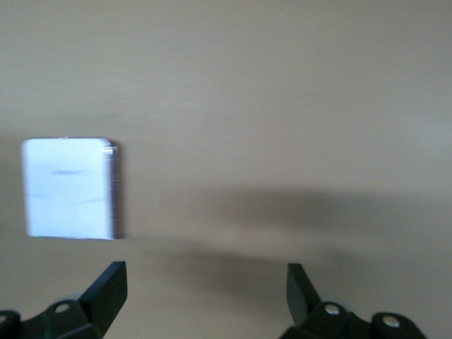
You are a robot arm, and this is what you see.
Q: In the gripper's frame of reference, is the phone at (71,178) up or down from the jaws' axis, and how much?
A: You'd move 2 inches up.
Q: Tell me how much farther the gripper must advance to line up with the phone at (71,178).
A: About 3 inches.
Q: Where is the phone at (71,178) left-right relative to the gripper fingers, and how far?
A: Approximately 5 inches to the left.
